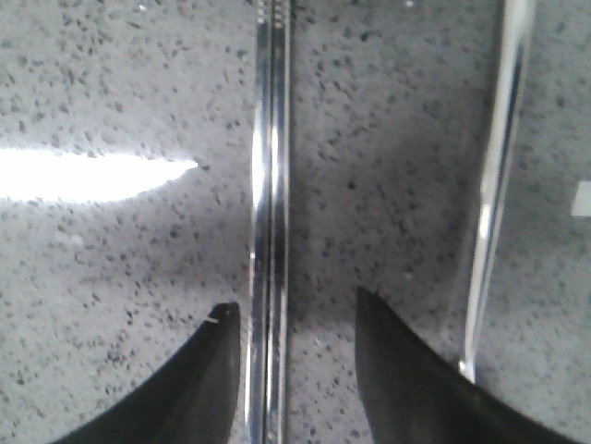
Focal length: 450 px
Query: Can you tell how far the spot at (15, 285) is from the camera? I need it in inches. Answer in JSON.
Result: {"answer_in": 5.4}
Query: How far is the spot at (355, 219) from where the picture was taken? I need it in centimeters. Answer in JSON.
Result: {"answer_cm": 14.1}
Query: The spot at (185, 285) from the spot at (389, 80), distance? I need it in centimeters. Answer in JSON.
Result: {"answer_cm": 8.6}
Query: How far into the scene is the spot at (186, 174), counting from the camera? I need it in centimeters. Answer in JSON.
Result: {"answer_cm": 13.2}
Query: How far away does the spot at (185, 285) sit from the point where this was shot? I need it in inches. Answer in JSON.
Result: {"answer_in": 5.6}
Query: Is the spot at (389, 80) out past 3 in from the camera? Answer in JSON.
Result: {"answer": true}
